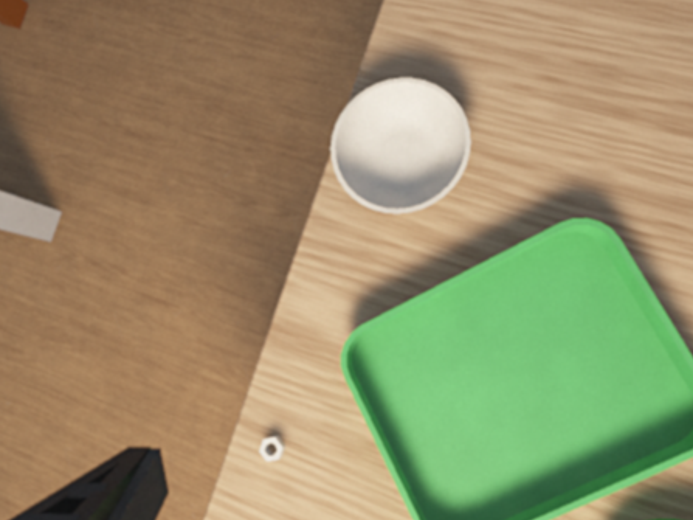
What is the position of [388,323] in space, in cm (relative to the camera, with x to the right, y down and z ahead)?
(3.1, 4.8, 38.3)

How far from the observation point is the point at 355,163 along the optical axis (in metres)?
0.400

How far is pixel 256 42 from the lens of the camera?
4.479ft

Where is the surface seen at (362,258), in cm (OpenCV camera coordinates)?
(1.2, -0.1, 39.8)

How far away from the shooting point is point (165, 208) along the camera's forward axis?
134.2cm

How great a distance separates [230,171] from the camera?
1323mm

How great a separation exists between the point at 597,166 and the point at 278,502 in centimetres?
34.4

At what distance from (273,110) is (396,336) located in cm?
106.4

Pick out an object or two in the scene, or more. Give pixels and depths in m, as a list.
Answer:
- bowl [400, 145]: 0.402 m
- tray [527, 388]: 0.358 m
- nut [267, 452]: 0.384 m

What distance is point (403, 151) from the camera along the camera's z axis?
1.316ft

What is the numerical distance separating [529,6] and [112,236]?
1.226 m

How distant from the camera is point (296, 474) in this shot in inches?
15.02

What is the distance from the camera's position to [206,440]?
1.225 meters

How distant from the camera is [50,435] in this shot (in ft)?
4.281
